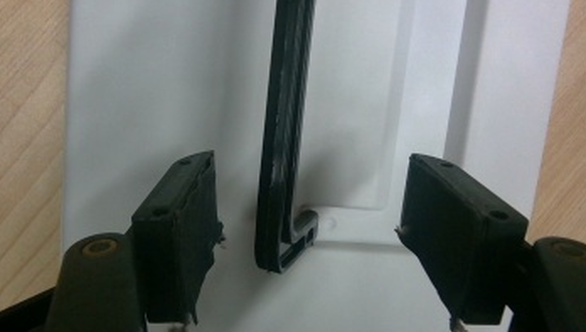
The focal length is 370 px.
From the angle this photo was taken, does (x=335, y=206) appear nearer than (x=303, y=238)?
No

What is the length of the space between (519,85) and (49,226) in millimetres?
197

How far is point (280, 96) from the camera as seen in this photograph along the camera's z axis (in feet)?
0.284

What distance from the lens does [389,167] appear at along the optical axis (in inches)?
5.57

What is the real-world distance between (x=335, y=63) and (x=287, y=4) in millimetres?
51

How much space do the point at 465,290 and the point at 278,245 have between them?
4.3 cm

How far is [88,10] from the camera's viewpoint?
0.405ft

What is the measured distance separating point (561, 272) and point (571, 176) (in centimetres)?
14.2

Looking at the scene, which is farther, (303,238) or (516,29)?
(516,29)

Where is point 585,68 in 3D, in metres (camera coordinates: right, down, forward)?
(0.132, -0.044, 0.170)

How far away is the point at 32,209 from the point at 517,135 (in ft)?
0.649

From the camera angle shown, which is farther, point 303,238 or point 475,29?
point 475,29

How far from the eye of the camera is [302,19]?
3.42 inches

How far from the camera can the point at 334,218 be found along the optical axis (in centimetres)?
14.1

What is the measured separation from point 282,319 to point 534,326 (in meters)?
0.098

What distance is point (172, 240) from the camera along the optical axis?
6.9cm

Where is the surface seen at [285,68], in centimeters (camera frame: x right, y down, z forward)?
(-0.2, -2.3, 8.6)

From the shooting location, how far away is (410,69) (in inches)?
5.45

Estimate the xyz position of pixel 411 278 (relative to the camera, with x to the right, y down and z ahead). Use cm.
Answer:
(4.7, 4.5, 14.6)

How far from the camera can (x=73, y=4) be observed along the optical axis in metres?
0.123

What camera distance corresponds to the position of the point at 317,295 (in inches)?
5.66
